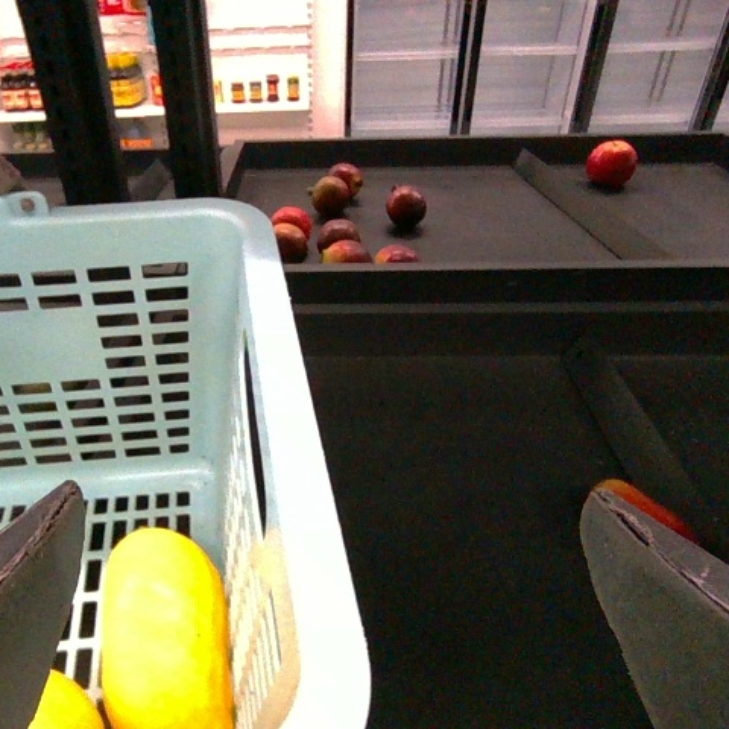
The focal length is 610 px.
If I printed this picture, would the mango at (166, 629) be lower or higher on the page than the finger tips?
In the picture, the mango at (166, 629) appears lower than the finger tips.
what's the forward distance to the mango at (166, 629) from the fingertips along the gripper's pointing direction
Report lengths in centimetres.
9.5 centimetres in the pointing direction.
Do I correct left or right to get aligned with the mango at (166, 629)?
I'm going with left.
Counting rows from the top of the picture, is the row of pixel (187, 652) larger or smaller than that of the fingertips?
The row number is larger for pixel (187, 652).
